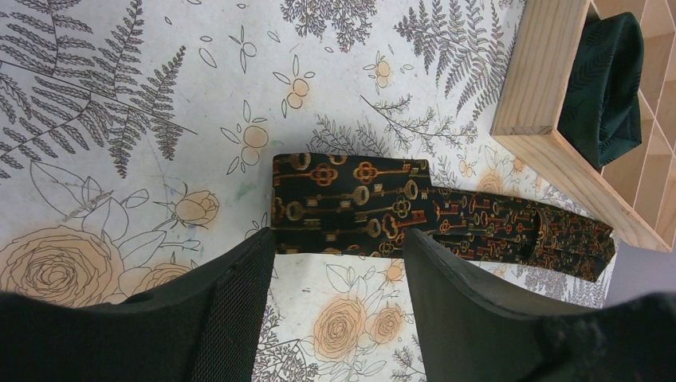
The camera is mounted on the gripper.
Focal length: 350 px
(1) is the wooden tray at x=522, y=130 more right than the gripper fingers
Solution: Yes
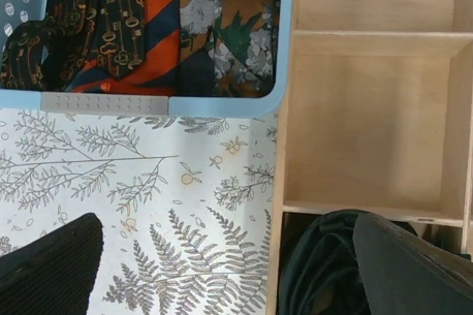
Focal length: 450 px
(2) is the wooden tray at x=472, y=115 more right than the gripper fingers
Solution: Yes
